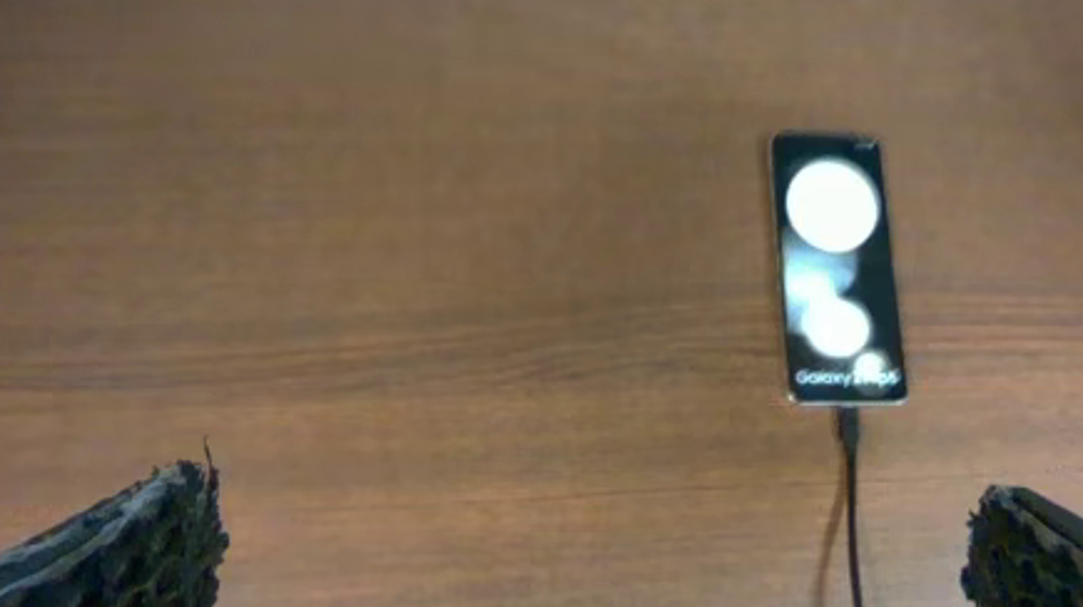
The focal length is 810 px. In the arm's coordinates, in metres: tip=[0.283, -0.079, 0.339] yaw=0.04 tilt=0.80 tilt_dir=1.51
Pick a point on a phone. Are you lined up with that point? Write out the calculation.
Phone: at (827, 182)
Going straight down, the gripper lands at: (542, 523)
Offset right in the picture ≈ 0.167 m
Offset up in the picture ≈ 0.198 m
Picture right, in the arm's axes = (cos(yaw), sin(yaw)) = (cos(0.04), sin(0.04)) = (0.999, 0.040)
Picture up, in the arm's axes = (-sin(yaw), cos(yaw)) = (-0.040, 0.999)
Move = offset right × picture right + offset up × picture up = 0.167 × (0.999, 0.040) + 0.198 × (-0.040, 0.999) = (0.159, 0.204) m
Goal = tip + move = (0.283, -0.079) + (0.159, 0.204) = (0.442, 0.125) m
Length of the move = √(0.159² + 0.204²) = 0.259 m
Lined up (within 0.02 m)? 0.259 ≥ 0.02, so no
